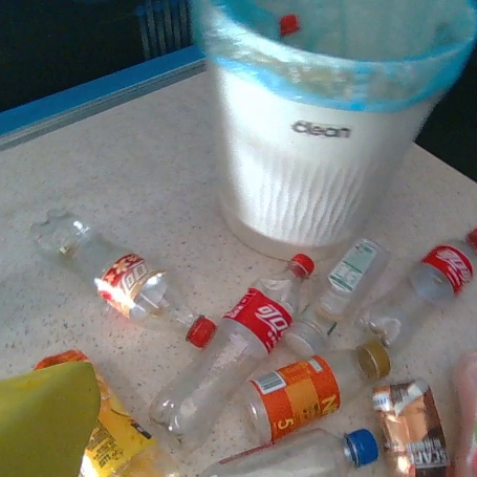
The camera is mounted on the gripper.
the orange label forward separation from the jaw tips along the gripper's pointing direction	21 cm
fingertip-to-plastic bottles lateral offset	Left 3 cm
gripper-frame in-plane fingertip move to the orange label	Right 1 cm, then down 23 cm
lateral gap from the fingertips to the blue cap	Right 7 cm
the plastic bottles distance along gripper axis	26 cm
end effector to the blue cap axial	18 cm
